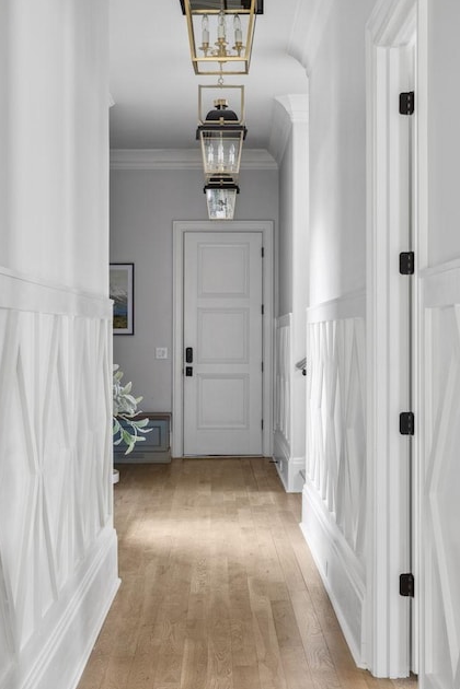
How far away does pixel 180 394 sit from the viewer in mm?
8497

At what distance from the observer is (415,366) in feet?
9.73

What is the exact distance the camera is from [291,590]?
4072 mm

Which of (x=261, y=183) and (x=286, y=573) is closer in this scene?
(x=286, y=573)

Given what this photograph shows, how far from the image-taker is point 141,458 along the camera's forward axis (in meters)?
8.05

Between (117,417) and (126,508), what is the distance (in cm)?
163

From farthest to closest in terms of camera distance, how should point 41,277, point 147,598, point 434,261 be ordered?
point 147,598, point 41,277, point 434,261

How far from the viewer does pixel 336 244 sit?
404cm

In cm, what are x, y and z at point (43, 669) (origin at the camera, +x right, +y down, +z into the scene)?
(-51, 89, 251)

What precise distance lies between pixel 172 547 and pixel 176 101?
3431 millimetres

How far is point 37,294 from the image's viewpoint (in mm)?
2517

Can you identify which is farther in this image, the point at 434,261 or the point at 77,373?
the point at 77,373

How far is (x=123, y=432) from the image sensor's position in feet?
23.7

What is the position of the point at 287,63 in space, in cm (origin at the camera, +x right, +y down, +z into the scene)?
(37, -179, 577)

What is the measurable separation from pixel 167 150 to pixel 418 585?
663 centimetres

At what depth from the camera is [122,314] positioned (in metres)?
8.50

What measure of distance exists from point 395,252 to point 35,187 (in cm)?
118

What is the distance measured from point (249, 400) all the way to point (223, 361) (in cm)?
44

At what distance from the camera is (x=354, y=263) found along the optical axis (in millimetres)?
3524

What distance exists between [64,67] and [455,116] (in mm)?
1514

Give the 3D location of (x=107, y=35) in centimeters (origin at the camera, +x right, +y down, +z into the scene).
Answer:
(-55, -140, 409)

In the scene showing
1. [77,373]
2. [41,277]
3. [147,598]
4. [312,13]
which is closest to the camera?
[41,277]

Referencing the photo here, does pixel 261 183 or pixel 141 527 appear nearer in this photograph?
pixel 141 527
